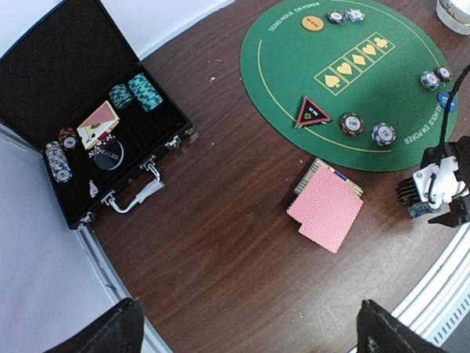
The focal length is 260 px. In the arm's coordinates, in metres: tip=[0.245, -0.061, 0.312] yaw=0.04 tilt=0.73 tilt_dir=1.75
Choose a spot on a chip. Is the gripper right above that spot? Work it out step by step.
Chip: at (352, 123)
Going straight down, the gripper lands at: (271, 275)
Error right in the picture ~ 0.144 m
Error up in the picture ~ 0.241 m
Picture right, in the arm's axes = (cos(yaw), sin(yaw)) = (cos(0.04), sin(0.04)) = (0.999, 0.040)
Picture up, in the arm's axes = (-sin(yaw), cos(yaw)) = (-0.040, 0.999)
Move = error right * picture right + error up * picture up = 0.144 * (0.999, 0.040) + 0.241 * (-0.040, 0.999) = (0.134, 0.247) m
Target = tip + move = (0.245, -0.061) + (0.134, 0.247) = (0.379, 0.186) m
Length of the move = sqrt(0.134**2 + 0.247**2) = 0.281 m
Lined up (within 0.02 m)? 0.281 >= 0.02, so no
